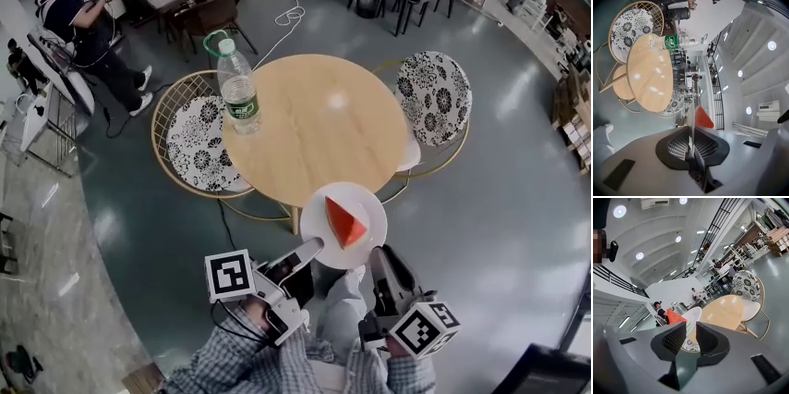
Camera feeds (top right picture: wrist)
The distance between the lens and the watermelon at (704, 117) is 132 mm.
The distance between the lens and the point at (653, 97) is 320 mm.
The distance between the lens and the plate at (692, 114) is 102 mm.
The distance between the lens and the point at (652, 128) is 1144 mm.
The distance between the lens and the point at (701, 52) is 4489 mm.
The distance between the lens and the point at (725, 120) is 4279 mm.
